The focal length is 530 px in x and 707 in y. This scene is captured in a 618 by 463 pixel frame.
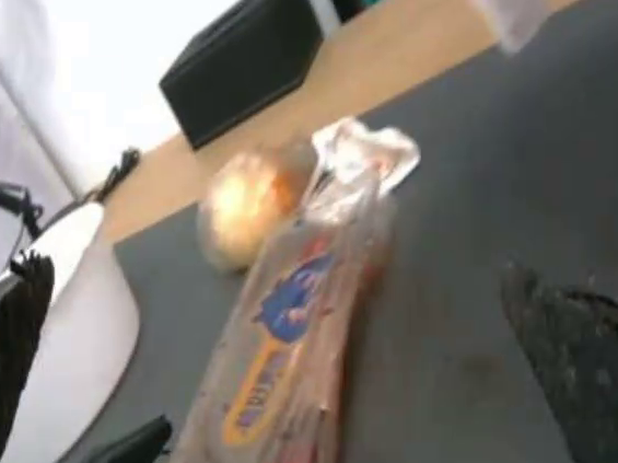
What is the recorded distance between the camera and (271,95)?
73.3 centimetres

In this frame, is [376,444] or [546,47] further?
[546,47]

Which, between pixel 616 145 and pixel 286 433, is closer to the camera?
pixel 286 433

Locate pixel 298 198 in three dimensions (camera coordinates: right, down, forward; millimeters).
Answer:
(-11, -20, 457)

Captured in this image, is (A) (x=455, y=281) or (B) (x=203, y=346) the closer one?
(A) (x=455, y=281)

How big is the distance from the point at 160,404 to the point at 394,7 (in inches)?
19.21

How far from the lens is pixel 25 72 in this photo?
3.281 ft

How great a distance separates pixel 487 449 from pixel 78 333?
0.314m

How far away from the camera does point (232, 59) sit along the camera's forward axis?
0.721m

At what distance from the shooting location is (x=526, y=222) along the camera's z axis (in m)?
0.327

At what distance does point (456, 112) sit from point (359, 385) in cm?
21.0

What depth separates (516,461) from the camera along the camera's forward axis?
23.8 centimetres

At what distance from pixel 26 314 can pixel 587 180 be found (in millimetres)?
309

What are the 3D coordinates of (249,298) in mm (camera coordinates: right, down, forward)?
(-40, 34, 352)

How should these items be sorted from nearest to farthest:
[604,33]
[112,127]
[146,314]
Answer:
1. [604,33]
2. [146,314]
3. [112,127]

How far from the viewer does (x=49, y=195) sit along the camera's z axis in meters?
1.079

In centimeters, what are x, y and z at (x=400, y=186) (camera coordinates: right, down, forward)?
(6.7, -2.4, 41.7)

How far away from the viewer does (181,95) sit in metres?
0.769

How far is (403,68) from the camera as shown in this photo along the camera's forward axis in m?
0.561

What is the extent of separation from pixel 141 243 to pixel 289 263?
347 millimetres

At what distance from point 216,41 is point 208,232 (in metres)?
0.333

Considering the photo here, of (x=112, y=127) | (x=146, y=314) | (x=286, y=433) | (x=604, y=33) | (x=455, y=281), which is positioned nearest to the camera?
(x=286, y=433)

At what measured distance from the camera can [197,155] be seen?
31.10 inches
